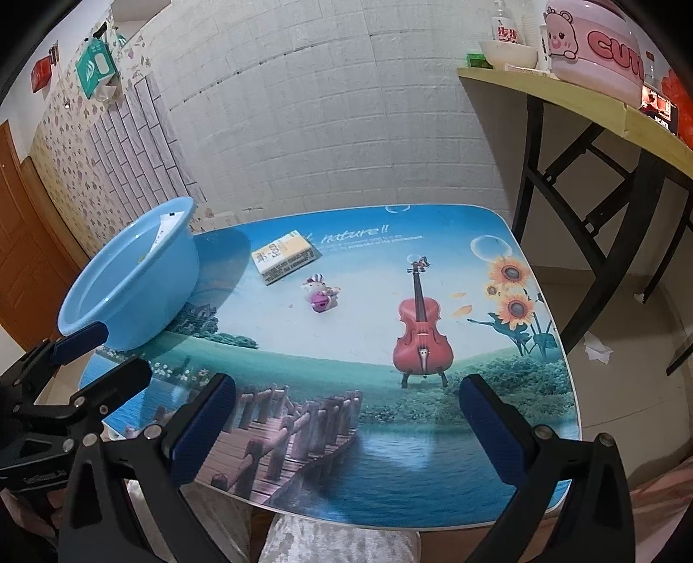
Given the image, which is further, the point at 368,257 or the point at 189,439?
the point at 368,257

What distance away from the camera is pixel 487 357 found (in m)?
0.178

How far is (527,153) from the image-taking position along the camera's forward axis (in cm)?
45.3

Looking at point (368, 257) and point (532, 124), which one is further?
point (532, 124)

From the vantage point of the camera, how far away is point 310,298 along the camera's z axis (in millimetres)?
235

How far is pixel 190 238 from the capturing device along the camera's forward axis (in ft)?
0.918

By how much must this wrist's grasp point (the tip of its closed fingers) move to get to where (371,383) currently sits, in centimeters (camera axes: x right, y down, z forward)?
(1.6, 2.6, 5.5)

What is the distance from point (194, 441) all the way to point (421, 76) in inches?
29.39

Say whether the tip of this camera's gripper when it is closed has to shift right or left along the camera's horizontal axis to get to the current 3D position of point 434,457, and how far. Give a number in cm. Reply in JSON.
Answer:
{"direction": "right", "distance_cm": 5.4}

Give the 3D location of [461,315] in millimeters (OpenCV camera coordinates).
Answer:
(96, 15, 209)

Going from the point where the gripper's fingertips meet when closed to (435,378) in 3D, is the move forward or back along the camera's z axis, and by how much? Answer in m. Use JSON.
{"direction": "forward", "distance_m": 0.048}

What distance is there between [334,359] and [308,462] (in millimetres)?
83

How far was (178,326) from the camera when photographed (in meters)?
0.264

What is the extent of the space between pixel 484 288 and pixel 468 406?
159 millimetres

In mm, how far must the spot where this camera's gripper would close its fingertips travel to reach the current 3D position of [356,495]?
86

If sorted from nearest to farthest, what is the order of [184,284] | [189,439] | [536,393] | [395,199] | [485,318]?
[189,439] → [536,393] → [485,318] → [184,284] → [395,199]

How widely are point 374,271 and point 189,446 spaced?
22.9 centimetres

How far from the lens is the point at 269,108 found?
58.5 cm

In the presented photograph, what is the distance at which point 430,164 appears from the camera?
650 millimetres

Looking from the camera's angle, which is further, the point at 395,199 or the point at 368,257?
the point at 395,199

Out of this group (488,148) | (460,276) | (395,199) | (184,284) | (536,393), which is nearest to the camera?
(536,393)

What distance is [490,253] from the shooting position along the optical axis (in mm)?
255

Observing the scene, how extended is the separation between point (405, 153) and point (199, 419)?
0.748 meters

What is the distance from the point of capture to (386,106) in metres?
0.548

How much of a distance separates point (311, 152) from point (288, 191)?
165 mm

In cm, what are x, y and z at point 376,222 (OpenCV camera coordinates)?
(3.7, -9.6, 32.9)

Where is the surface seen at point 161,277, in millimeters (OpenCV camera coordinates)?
(-192, -21, 224)
